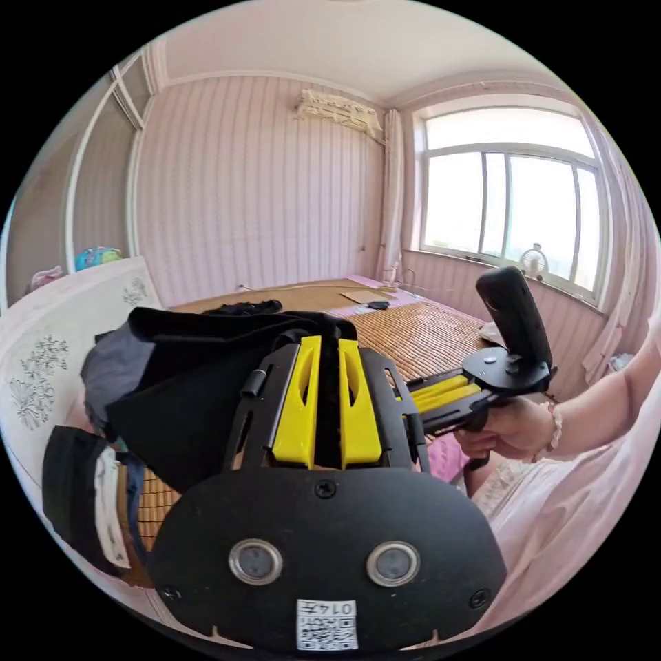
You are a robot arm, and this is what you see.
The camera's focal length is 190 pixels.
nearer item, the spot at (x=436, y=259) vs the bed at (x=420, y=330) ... the bed at (x=420, y=330)
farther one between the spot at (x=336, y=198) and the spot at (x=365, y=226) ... the spot at (x=365, y=226)
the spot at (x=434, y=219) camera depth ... 2.06 meters
